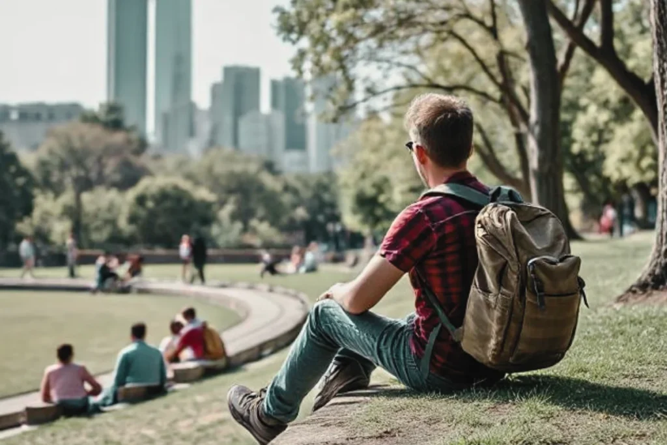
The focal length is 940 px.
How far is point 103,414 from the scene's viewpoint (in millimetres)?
9797

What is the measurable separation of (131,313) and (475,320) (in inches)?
748

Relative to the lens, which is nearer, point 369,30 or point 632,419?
point 632,419

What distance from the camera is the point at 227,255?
2242 inches

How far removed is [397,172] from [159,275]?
1116 cm

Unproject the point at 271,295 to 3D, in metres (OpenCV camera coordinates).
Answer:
(-1.66, 1.97, 25.22)

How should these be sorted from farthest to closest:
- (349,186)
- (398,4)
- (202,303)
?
(349,186) > (202,303) > (398,4)

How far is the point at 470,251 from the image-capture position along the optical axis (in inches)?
162

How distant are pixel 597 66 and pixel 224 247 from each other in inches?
1710

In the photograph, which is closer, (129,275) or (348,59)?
(348,59)

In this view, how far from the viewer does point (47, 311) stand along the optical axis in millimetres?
22984

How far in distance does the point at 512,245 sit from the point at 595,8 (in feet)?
64.3

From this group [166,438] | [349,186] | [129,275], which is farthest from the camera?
[349,186]

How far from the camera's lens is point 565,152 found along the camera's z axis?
41250mm

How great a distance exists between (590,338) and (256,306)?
15.6m

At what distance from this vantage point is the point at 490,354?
12.8ft

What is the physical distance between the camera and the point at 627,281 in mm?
12297

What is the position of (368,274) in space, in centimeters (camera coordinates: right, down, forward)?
(16, 23, 410)

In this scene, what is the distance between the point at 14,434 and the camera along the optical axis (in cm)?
892

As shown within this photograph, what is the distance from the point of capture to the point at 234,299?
2389 centimetres

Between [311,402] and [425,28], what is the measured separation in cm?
1484

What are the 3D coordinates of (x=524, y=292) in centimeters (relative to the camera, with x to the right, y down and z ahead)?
(77, 28, 376)

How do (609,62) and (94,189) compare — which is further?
(94,189)
